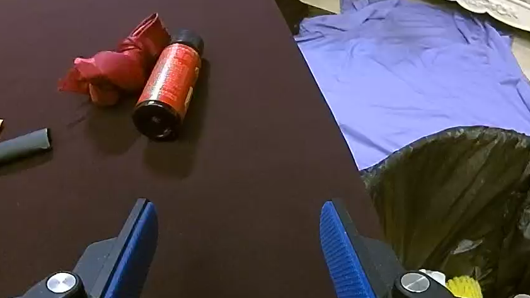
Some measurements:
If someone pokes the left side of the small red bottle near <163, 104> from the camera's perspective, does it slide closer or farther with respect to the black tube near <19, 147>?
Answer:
Farther.
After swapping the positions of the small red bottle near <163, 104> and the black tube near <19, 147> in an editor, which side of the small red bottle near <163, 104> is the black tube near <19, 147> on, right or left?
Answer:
Right.
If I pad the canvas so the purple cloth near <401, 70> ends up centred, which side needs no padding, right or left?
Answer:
Left.
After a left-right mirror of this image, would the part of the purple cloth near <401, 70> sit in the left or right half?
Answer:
Left.
